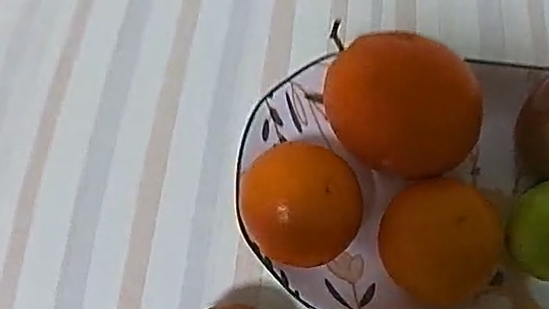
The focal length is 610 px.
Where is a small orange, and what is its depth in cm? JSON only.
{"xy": [299, 200], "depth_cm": 27.9}
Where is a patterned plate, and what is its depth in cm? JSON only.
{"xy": [348, 289], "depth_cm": 30.9}
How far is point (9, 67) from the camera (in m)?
0.38
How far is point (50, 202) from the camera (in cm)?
34.0
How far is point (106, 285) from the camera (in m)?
0.32
